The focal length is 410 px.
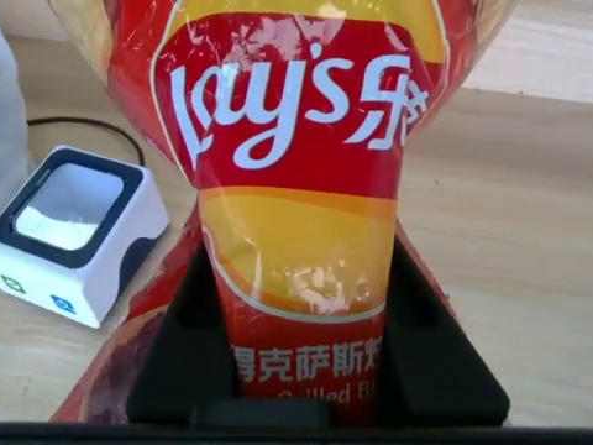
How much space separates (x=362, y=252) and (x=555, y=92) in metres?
0.53

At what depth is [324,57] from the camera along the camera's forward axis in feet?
0.20

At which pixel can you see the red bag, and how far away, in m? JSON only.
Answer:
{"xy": [303, 148], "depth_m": 0.065}

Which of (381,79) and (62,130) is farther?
(62,130)

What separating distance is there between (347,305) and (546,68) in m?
0.52

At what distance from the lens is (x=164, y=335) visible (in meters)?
0.07

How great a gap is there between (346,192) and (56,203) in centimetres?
28.1

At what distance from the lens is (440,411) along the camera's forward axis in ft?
0.21

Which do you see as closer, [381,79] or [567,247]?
[381,79]

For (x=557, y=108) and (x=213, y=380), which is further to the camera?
(x=557, y=108)

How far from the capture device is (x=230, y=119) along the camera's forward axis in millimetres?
65

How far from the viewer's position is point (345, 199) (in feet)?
0.22

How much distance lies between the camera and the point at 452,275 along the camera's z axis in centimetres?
34.0

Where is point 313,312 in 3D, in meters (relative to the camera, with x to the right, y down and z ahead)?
(0.003, 0.015, 0.068)

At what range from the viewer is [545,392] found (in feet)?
0.94

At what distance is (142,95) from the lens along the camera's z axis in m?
0.08

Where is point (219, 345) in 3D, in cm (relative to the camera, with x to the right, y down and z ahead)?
(-1.4, 2.3, 7.4)

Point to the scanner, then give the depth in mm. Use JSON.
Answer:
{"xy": [74, 247], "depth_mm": 259}

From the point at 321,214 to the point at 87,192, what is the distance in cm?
27.1
